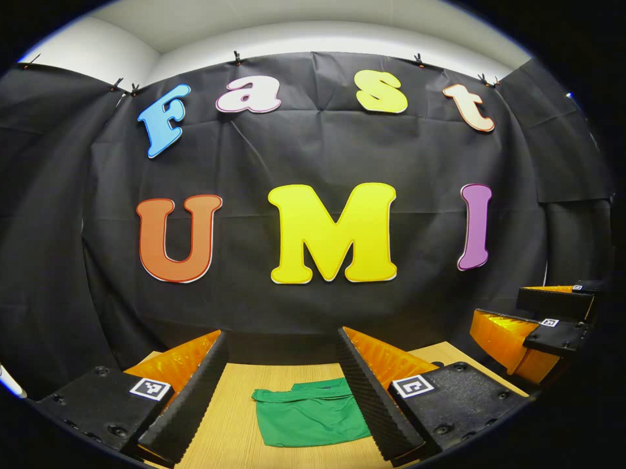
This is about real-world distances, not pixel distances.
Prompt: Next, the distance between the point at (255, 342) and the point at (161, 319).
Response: About 28.7 cm

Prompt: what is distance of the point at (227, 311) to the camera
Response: About 45.2 cm

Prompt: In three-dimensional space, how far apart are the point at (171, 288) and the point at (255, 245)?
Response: About 27.1 cm

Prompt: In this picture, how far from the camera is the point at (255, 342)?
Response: About 46.3 cm

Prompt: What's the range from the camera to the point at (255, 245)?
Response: About 45.4 cm

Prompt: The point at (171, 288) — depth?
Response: About 43.4 cm

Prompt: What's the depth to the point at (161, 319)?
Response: About 43.1 cm

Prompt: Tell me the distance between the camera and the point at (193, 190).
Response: About 43.9 cm

